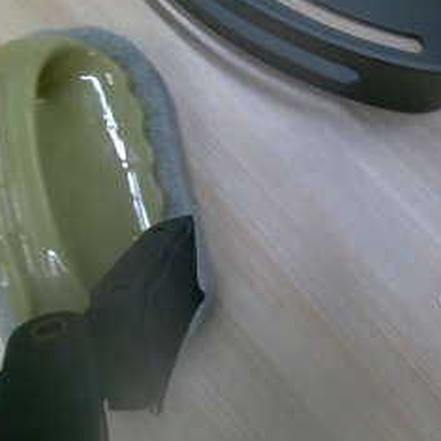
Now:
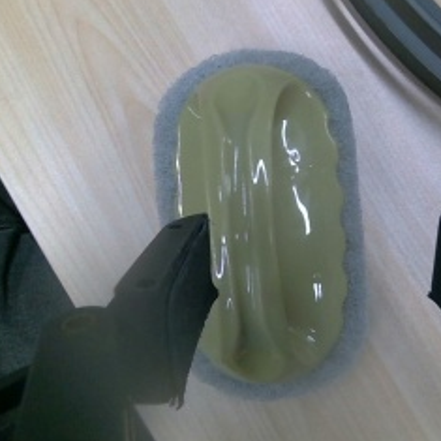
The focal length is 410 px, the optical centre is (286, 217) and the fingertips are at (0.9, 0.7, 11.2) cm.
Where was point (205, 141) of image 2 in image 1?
out of view
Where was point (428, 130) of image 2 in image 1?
[248, 88]
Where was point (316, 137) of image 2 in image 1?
[118, 100]
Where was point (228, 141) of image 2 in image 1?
out of view
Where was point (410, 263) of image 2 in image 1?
[253, 220]
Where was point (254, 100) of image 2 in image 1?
[18, 59]
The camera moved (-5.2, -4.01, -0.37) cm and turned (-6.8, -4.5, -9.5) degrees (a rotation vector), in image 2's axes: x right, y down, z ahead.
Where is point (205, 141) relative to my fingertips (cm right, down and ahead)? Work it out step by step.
Same point in image 1: out of view, so can't triangulate
Depth by eye: about 12.9 cm
Right of the camera = (x - centre x) * depth / focal length = (205 - 286) * 12.9 / 410 = -2.5 cm
Down from the camera = (y - centre y) * depth / focal length = (141 - 217) * 12.9 / 410 = -2.4 cm
From the fingertips = (right, down, depth) - fingertips = (-2.5, -2.4, 12.9) - (0.9, 0.7, 11.2) = (-3.4, -3.1, 1.7) cm
Between the fingers? no
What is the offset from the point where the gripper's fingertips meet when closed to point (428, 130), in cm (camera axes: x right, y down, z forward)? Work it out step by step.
Same point in image 1: (248, 88)
Lens distortion: small
With the camera's turn undone = (248, 88) rotated by (6.8, 4.5, 9.5) degrees = (306, 31)
Shift in x = 306 - 428 = -122 px
Pixels from centre = 306 - 286 = 20 px
Depth = (focal length * move right - pixels from centre * move ahead) / shift = (410 * (-5.2) - 20 * (-0.37)) / (-122) = (-2132 - (-7.4)) / (-122) = -2124.6 / (-122) = 17.4 cm
Right of the camera = (x - centre x) * depth / focal length = (428 - 286) * 17.4 / 410 = 6.0 cm
Down from the camera = (y - centre y) * depth / focal length = (130 - 217) * 17.4 / 410 = -3.7 cm
From the fingertips = (right, down, depth) - fingertips = (6.0, -3.7, 17.4) - (0.9, 0.7, 11.2) = (5.1, -4.4, 6.2) cm
Between the fingers? no
